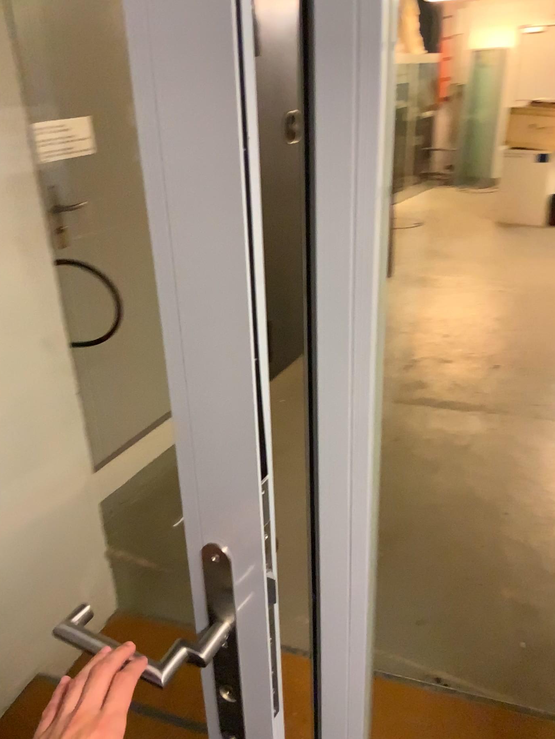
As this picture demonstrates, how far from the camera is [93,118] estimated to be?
7.88 ft

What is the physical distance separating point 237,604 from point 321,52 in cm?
51

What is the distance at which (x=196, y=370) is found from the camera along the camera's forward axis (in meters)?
0.56

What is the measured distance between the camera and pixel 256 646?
66cm

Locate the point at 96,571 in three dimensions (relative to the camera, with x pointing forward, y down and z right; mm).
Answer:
(2163, 679, -607)

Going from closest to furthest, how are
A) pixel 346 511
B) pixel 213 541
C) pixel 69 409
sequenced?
1. pixel 213 541
2. pixel 346 511
3. pixel 69 409

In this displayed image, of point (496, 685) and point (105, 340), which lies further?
point (105, 340)

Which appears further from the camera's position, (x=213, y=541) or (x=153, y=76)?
(x=213, y=541)

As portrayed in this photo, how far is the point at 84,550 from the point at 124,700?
163cm

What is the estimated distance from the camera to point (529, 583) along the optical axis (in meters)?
2.49

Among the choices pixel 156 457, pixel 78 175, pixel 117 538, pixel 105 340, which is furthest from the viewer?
pixel 156 457

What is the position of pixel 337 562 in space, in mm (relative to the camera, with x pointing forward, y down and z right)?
(739, 222, 68)

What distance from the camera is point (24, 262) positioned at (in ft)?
5.47

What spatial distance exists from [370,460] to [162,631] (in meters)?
1.77

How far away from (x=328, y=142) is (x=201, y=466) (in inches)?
12.4

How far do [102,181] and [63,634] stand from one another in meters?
2.13

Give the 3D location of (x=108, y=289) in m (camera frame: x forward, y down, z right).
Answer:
(2.62, -0.33, -0.69)

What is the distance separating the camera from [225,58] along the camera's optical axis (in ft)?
1.39

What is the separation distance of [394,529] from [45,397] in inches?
61.6

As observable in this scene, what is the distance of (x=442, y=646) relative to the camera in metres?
2.24

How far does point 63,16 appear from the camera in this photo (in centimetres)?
217

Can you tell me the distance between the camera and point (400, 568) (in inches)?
102

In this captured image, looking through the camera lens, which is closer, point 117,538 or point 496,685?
point 496,685
